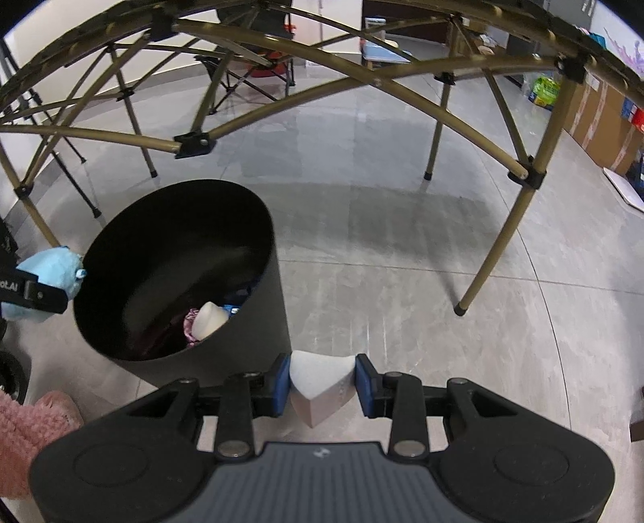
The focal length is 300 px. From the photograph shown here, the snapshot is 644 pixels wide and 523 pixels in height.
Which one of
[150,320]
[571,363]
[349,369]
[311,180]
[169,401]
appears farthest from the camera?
[311,180]

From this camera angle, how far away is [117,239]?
28.8 cm

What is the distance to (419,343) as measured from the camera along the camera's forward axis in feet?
1.632

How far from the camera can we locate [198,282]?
43.6 cm

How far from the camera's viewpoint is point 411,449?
56 millimetres

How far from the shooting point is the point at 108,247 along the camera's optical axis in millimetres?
277

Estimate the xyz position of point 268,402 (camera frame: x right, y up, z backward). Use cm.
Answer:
(-1.8, -3.7, -9.3)

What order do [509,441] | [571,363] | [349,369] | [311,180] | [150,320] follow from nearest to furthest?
[509,441] < [349,369] < [150,320] < [571,363] < [311,180]

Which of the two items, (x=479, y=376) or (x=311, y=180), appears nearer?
(x=479, y=376)

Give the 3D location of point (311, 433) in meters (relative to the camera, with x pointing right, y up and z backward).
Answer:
(-0.019, -0.214, -0.412)

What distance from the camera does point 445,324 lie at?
0.517 metres

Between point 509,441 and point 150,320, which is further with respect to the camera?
point 150,320

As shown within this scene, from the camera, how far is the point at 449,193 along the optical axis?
733 mm

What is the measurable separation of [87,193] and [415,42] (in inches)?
151.60

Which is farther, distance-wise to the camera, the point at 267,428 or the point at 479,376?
the point at 479,376

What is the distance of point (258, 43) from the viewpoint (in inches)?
7.42

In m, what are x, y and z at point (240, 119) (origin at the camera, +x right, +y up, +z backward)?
(-0.089, 0.182, -0.272)

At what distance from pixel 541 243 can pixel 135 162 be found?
4.379 ft

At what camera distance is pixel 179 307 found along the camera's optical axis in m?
0.439

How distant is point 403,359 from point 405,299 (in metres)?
0.118

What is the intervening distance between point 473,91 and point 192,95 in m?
1.661

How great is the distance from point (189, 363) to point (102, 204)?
866 millimetres

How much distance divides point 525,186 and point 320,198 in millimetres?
498
